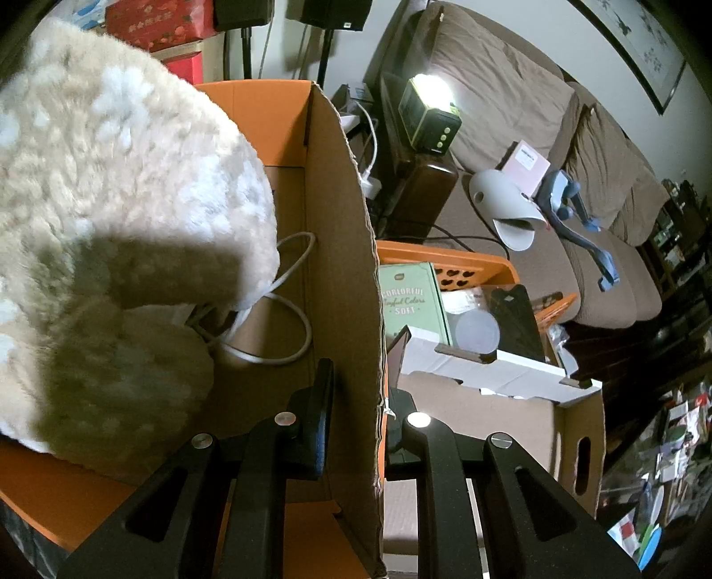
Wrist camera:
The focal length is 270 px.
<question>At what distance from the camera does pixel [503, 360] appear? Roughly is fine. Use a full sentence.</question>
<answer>The distance from the camera to pixel [503, 360] comes out to 19 cm.</answer>
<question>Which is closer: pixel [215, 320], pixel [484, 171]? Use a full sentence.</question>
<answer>Checking pixel [215, 320] against pixel [484, 171], the one with less depth is pixel [215, 320].</answer>
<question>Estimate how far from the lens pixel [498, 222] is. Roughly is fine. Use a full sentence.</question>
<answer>In this image, the depth of pixel [498, 222] is roughly 54 cm.</answer>
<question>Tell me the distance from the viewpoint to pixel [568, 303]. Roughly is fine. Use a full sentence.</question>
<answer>The scene depth at pixel [568, 303] is 48 cm.</answer>
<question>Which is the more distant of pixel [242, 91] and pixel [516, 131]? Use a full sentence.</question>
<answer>Checking pixel [242, 91] against pixel [516, 131], the farther from the camera turns out to be pixel [516, 131].</answer>
